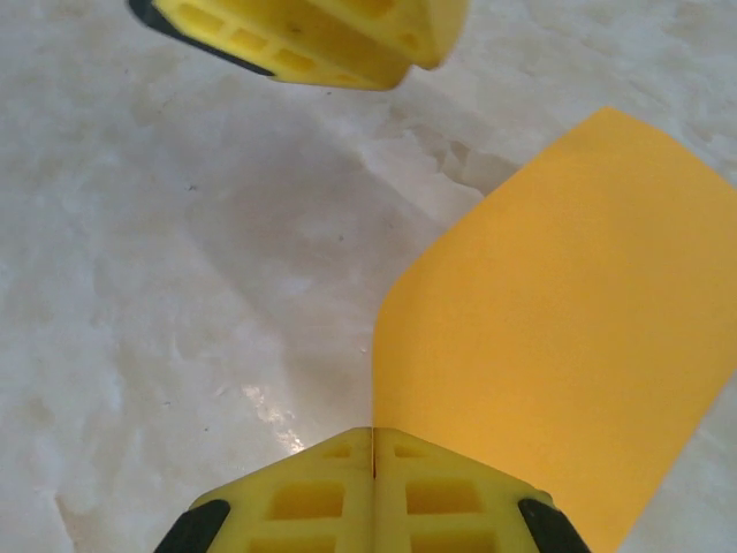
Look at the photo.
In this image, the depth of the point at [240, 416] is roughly 6 inches.
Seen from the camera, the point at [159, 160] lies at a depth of 8 inches.
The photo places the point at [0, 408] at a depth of 6 inches.
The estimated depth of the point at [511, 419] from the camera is 5 inches.
